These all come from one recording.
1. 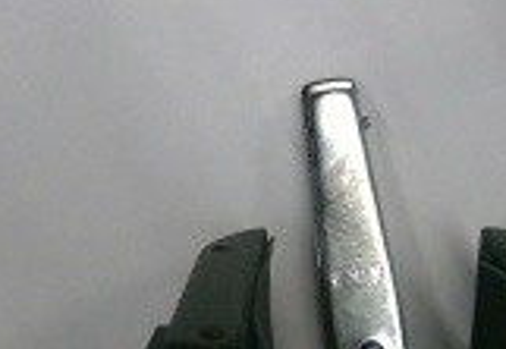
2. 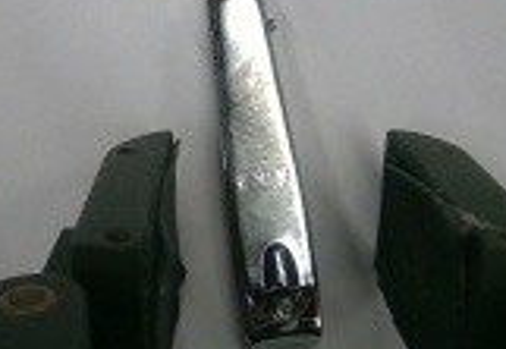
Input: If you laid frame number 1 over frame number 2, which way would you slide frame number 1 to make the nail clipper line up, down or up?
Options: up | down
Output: up
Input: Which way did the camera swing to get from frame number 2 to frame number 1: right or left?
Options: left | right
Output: left
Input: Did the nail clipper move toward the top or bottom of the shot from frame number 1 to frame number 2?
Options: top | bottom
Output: top
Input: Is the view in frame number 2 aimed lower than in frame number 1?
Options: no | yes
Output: yes
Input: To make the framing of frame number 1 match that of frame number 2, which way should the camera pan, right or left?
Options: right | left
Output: right
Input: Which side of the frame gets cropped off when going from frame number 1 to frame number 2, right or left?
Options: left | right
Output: left
